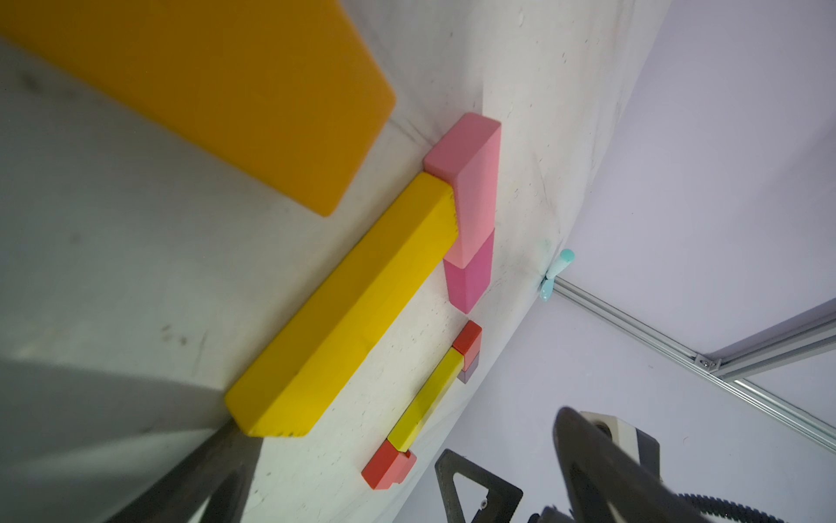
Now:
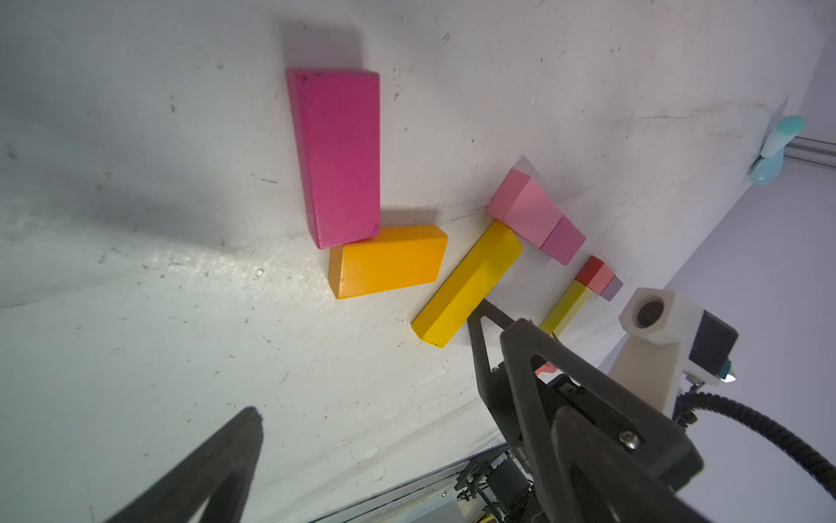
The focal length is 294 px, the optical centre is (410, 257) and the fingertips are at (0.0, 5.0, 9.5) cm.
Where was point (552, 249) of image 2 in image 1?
[469, 281]
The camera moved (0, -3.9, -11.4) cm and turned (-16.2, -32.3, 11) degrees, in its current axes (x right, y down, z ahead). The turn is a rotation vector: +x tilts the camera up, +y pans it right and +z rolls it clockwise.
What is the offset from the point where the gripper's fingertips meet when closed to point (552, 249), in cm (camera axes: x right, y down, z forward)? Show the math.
Same point in image 1: (469, 281)
Lens distortion: small
With the camera's turn undone = (469, 281) rotated by (16.2, 32.3, -11) degrees = (692, 151)
Shift in x = 692 - 552 = 140 px
Pixels from centre = 692 - 410 = 282 px
Depth = (focal length · move right - pixels from centre · move ahead) / shift = (294 · 0 - 282 · (-11.4)) / 140 = (0 - (-3214.8)) / 140 = 3214.8 / 140 = 23.0 cm
Right of the camera = (x - centre x) · depth / focal length = (552 - 410) · 23.0 / 294 = 11.1 cm
Down from the camera = (y - centre y) · depth / focal length = (249 - 257) · 23.0 / 294 = -0.6 cm
From the fingertips = (right, down, depth) - fingertips = (11.1, -0.6, 23.0) - (0.0, 5.0, 9.5) = (11.1, -5.6, 13.5) cm
Is that point where the fingertips would close? no
